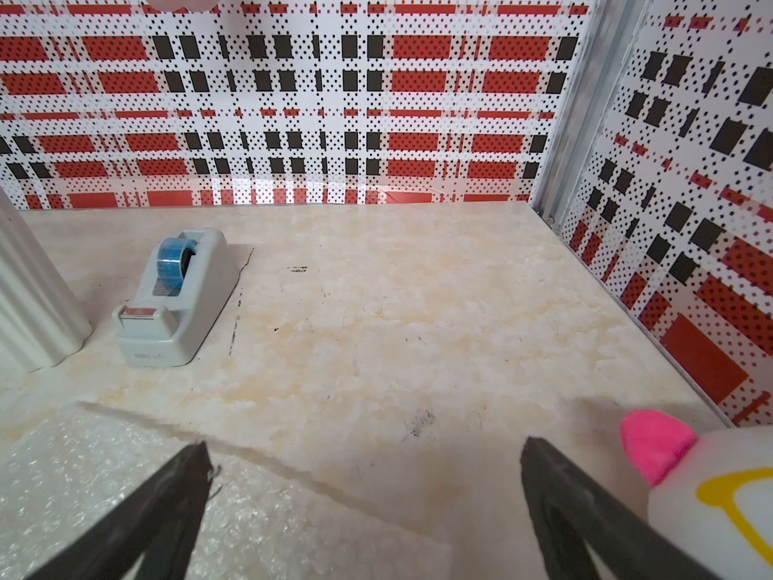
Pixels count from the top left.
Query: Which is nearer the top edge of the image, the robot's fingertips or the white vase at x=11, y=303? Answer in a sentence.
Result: The white vase at x=11, y=303 is closer to the top edge than the robot's fingertips.
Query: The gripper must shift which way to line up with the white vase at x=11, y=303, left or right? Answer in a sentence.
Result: I'd say left.
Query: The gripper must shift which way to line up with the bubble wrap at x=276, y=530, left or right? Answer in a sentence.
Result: I'd say left.
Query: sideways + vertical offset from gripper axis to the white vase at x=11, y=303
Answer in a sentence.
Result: You'd move 24.1 centimeters left and 2.2 centimeters down.
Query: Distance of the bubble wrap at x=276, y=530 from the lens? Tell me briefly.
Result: 17.2 centimeters or so.
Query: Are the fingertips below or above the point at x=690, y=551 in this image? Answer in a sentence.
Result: In the image, the fingertips are above the point at x=690, y=551.
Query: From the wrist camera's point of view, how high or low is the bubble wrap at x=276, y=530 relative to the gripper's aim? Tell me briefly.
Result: Target offset 9.8 centimeters down.
